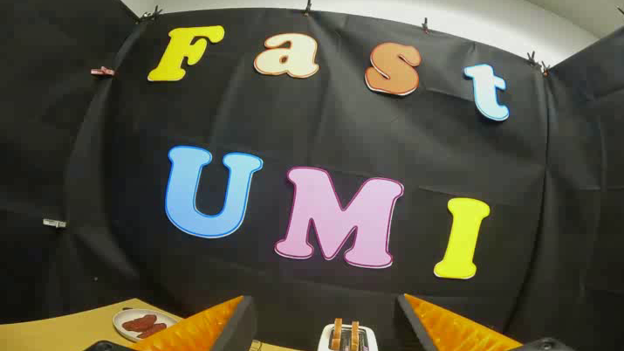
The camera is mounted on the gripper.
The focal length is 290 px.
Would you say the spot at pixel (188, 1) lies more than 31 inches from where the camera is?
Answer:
Yes.
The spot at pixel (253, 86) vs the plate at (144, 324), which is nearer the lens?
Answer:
That's the plate at (144, 324).
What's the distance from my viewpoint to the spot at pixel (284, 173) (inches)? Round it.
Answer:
The spot at pixel (284, 173) sits about 33 inches away.
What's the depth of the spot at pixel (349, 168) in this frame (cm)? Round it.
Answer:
82 centimetres.
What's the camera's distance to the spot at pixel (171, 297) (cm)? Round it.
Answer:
The spot at pixel (171, 297) sits about 79 centimetres away.
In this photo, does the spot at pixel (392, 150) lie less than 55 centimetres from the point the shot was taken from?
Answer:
No.
